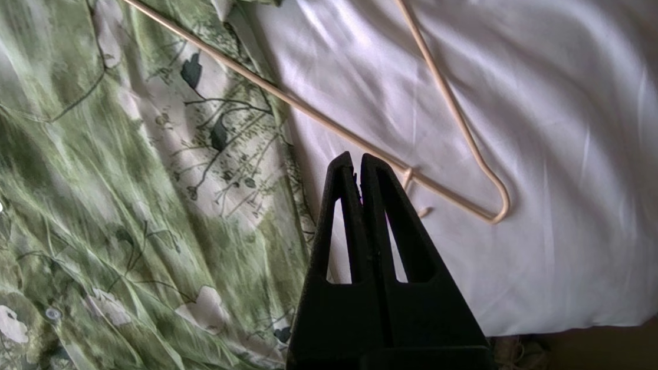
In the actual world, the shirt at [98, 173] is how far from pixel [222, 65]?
Close to 127mm.

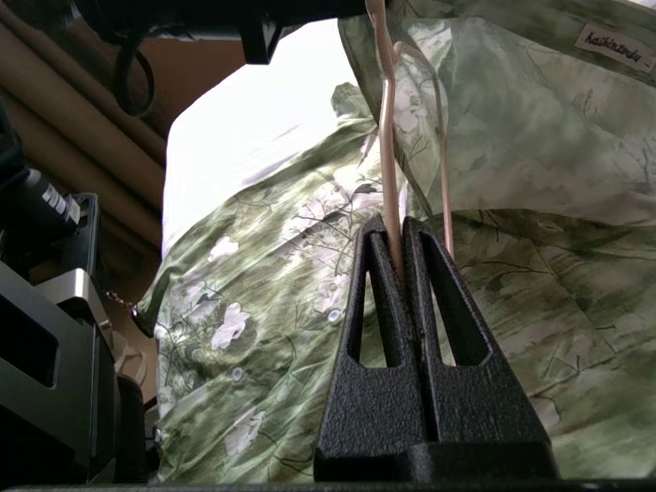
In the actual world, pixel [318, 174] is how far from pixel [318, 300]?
Close to 176mm.

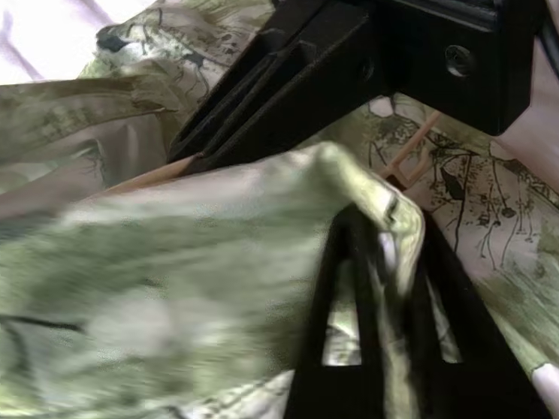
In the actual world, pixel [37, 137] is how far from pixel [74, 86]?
Close to 31mm.

